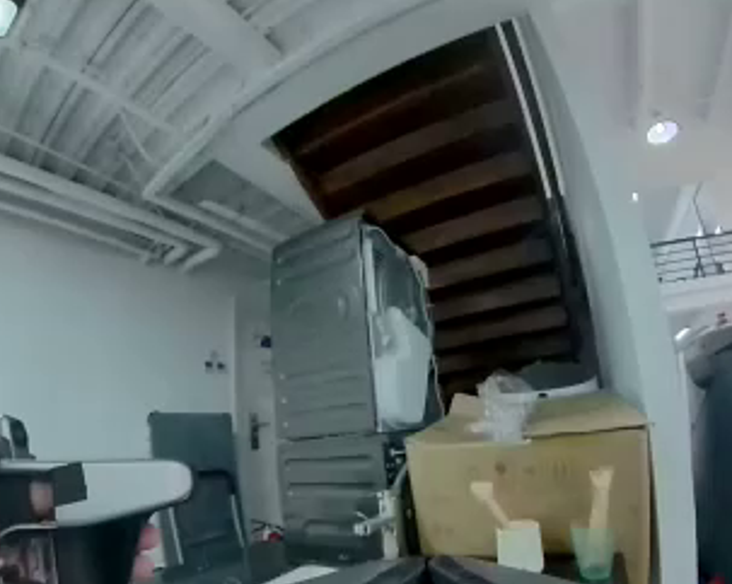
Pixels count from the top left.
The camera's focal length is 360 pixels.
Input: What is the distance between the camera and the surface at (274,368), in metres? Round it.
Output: about 1.45 metres
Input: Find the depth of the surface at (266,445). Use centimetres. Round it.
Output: about 292 centimetres
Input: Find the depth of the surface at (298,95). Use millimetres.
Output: about 1684 millimetres
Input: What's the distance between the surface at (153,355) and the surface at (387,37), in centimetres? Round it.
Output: about 235 centimetres
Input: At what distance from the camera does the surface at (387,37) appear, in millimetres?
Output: about 1432 millimetres
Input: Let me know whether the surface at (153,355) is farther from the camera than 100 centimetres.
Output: yes
